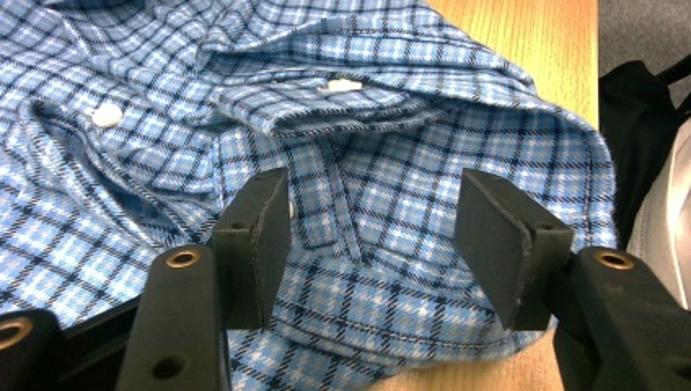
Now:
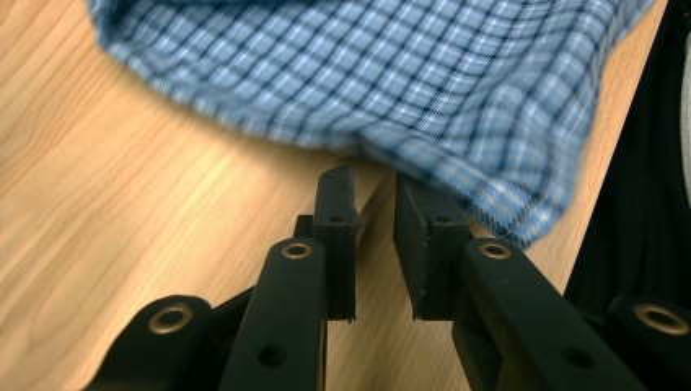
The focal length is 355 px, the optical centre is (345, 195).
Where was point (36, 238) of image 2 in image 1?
out of view
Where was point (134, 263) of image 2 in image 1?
out of view
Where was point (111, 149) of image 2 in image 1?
out of view
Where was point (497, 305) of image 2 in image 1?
on the gripper
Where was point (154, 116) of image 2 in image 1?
out of view
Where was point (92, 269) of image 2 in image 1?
out of view
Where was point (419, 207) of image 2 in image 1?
on the gripper
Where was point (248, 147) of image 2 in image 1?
out of view
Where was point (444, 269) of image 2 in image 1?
on the gripper
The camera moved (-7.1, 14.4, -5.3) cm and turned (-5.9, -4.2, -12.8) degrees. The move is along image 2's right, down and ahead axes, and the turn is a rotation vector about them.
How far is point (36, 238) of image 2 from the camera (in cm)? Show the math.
Same point in image 1: out of view, so can't triangulate
Estimated depth ≈ 11.9 cm
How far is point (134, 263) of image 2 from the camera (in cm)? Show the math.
Same point in image 1: out of view, so can't triangulate
Estimated depth ≈ 11.4 cm
